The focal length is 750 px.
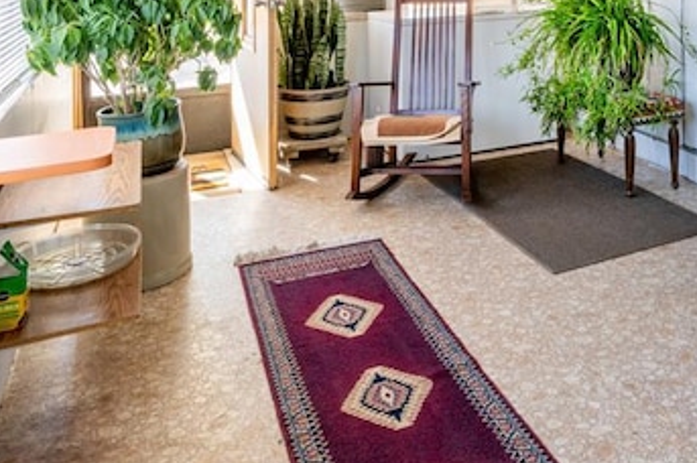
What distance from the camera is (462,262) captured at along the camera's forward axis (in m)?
3.43

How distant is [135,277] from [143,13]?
3.59 ft

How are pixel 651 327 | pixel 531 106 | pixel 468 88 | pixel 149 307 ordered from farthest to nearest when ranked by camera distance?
pixel 531 106 > pixel 468 88 > pixel 149 307 > pixel 651 327

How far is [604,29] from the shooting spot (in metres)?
3.97

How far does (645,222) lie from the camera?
3.74 meters

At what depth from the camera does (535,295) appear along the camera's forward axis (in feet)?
9.99

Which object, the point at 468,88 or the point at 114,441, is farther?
the point at 468,88

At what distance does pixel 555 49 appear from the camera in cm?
422

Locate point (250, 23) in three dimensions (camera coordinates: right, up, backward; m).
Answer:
(-0.62, 1.34, -4.85)

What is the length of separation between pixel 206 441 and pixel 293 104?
3.16m

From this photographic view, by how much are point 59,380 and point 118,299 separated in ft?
1.46

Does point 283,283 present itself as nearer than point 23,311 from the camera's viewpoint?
No

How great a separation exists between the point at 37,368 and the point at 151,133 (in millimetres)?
1037

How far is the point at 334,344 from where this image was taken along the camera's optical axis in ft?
9.16

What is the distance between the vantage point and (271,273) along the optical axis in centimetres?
346

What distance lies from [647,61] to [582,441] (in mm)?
2888

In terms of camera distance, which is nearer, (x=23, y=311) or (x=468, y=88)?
(x=23, y=311)

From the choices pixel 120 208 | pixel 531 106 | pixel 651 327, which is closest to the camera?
pixel 120 208

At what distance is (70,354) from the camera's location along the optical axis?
2.86m

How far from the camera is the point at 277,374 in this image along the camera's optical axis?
2.61m

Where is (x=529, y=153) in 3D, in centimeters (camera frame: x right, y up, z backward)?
(127, 55, -515)

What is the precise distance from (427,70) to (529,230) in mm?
1426

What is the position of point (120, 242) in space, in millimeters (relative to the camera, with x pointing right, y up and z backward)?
(-836, -32, -2969)
